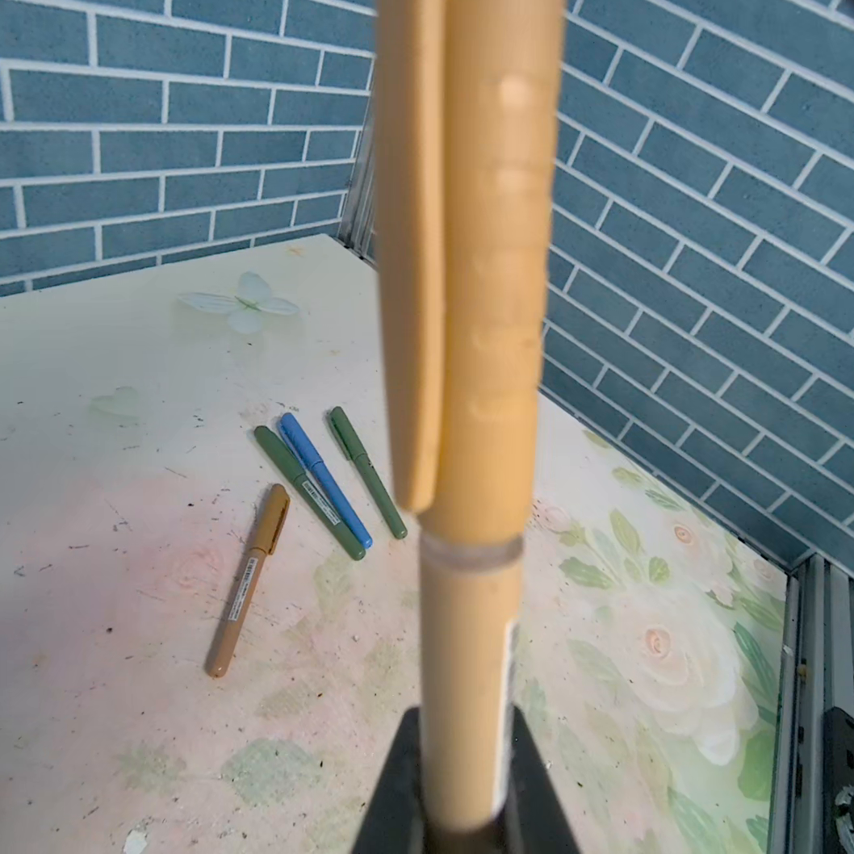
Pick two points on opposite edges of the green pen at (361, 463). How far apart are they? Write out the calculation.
Actual span ≈ 13.2 cm
Edges: (332, 409), (402, 538)
Span in the image = √((402 - 332)² + (538 - 409)²) = 147 px
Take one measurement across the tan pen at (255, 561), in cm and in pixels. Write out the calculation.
Actual span ≈ 13.0 cm
Edges: (212, 676), (283, 487)
Span in the image = √((283 - 212)² + (676 - 487)²) = 202 px
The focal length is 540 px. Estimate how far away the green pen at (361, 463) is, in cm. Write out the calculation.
Distance from the camera = focal length × actual span / span in the image = 540 × 13.2 / 147 = 48.5 cm
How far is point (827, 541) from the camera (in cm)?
63.8
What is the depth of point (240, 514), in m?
0.400
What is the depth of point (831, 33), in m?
0.473
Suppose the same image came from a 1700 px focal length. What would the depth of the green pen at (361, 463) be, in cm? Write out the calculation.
Distance from the camera = focal length × actual span / span in the image = 1700 × 13.2 / 147 = 152.7 cm
